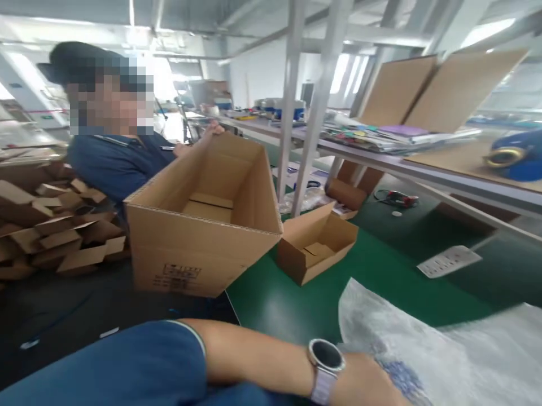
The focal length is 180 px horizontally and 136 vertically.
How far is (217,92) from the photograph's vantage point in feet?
4.943

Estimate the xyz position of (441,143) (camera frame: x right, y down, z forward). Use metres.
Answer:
(0.373, -0.173, 0.430)

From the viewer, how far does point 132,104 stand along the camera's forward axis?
3.177 ft

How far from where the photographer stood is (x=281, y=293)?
653mm

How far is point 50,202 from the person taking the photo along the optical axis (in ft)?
5.312

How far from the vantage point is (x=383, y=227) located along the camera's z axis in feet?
2.876

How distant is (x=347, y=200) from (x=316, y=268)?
1.575ft

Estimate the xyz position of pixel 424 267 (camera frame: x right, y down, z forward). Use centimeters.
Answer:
(49.4, 28.0, 61.5)

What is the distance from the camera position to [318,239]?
71.9 centimetres

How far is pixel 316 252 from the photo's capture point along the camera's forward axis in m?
0.686

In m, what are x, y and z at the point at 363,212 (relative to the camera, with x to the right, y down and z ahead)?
(0.493, 0.071, 0.995)

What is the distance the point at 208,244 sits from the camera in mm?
300

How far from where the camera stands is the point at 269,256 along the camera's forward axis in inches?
25.55

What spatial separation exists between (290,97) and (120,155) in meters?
0.587
